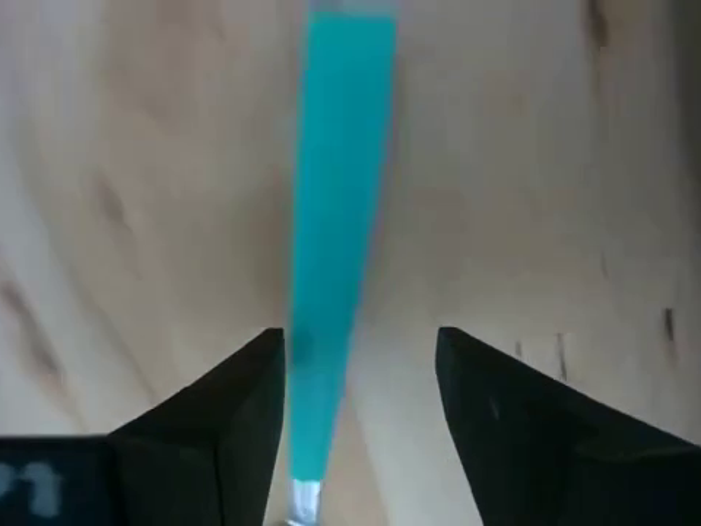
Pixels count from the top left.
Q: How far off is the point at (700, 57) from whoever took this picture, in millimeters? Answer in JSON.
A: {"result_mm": 111}
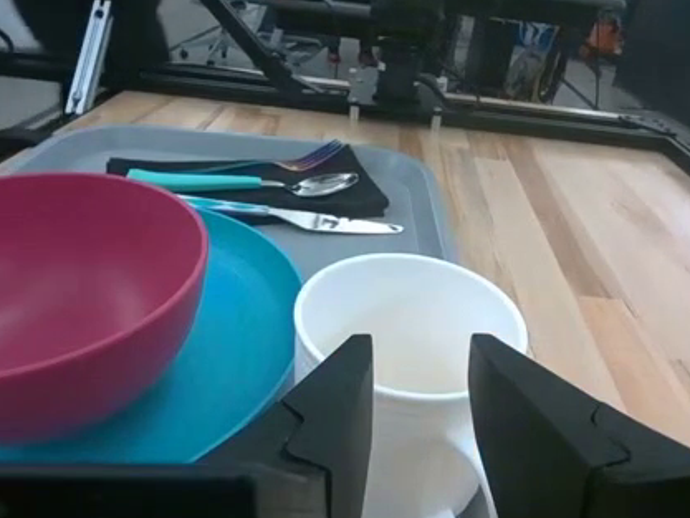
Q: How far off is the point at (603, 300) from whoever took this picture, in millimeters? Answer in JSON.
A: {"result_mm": 394}
